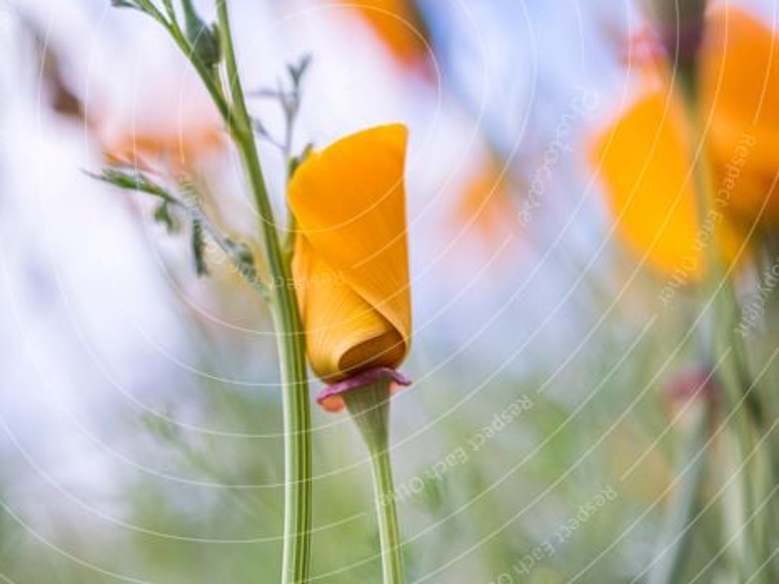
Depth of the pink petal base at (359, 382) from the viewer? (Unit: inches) 10.2
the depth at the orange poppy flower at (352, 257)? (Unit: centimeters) 25.6
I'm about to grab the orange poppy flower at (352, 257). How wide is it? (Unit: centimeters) 1.2
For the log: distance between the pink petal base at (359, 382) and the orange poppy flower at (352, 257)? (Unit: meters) 0.014
